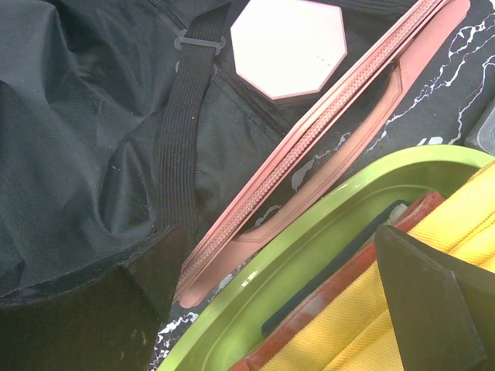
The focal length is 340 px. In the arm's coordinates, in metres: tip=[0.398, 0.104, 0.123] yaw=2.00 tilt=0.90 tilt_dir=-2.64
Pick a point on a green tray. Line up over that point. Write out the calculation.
Green tray: at (424, 168)
Going straight down, the gripper lands at: (284, 226)
Gap right in the picture ≈ 0.077 m
Gap up in the picture ≈ 0.031 m
Picture right, in the arm's axes = (cos(yaw), sin(yaw)) = (cos(2.00), sin(2.00)) = (-0.416, 0.909)
Picture up, in the arm's axes = (-sin(yaw), cos(yaw)) = (-0.909, -0.416)
Move = gap right * picture right + gap up * picture up = 0.077 * (-0.416, 0.909) + 0.031 * (-0.909, -0.416) = (-0.060, 0.057) m
New position = tip + move = (0.398, 0.104) + (-0.060, 0.057) = (0.338, 0.161) m
Distance to move = sqrt((-0.060)^2 + 0.057^2) = 0.083 m
Lined up already (within 0.02 m)? 0.083 >= 0.02, so no
